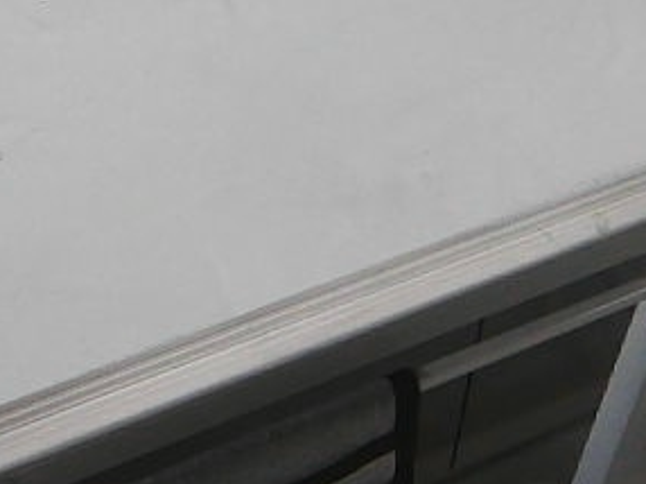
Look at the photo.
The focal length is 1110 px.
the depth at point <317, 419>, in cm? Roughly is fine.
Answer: The depth is 45 centimeters.
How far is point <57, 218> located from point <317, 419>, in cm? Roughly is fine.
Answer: Roughly 18 centimeters in a straight line.
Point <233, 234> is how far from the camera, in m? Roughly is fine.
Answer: 0.33 meters or so.
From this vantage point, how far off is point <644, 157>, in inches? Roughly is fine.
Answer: It's roughly 15 inches from the lens.
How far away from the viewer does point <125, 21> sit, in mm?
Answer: Its depth is about 303 millimeters.
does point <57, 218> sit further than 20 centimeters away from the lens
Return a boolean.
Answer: True
